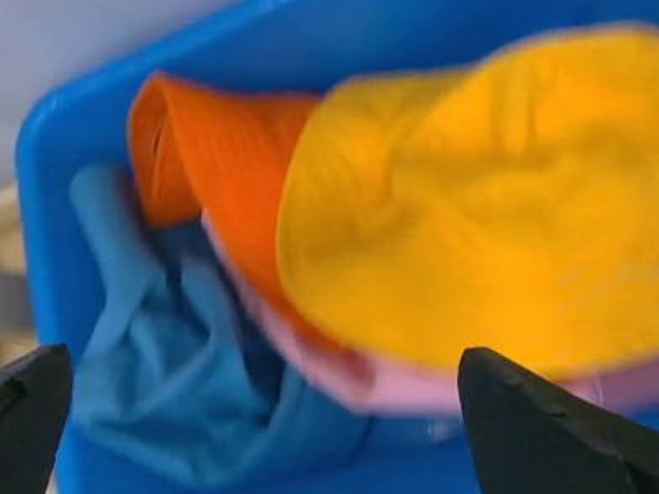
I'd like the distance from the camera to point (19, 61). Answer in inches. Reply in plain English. Point (19, 61) appears at a camera distance of 16 inches.
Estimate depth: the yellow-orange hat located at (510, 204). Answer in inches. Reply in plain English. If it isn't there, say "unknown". The yellow-orange hat located at (510, 204) has a depth from the camera of 12 inches.
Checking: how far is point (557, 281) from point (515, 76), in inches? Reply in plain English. As the crow flies, point (557, 281) to point (515, 76) is 4 inches.
